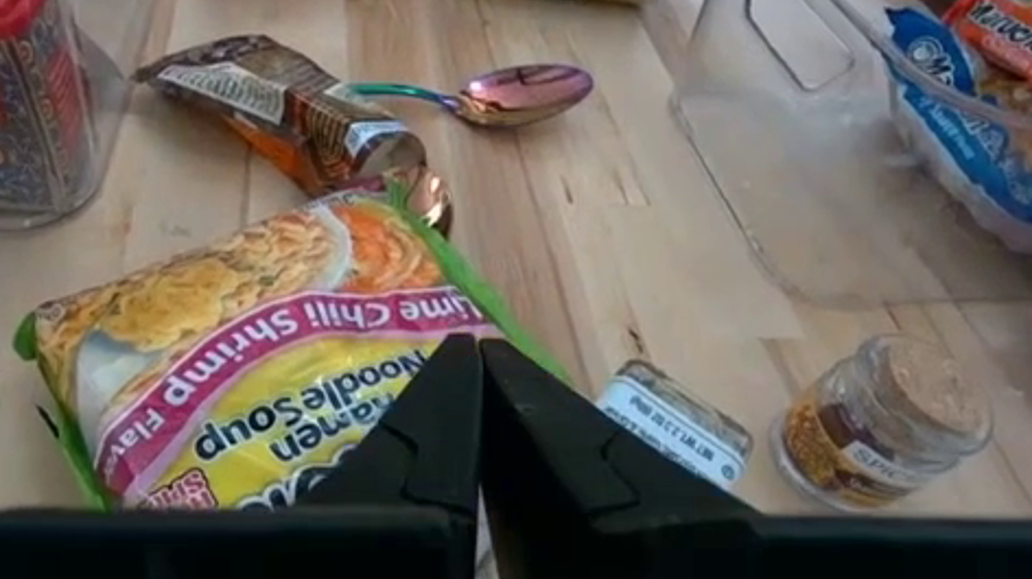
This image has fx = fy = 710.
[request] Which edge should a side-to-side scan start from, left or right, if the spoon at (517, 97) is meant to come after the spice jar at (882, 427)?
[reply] right
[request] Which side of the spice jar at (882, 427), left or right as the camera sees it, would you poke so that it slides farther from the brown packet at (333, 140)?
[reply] left
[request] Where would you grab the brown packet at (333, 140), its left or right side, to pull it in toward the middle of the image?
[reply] right
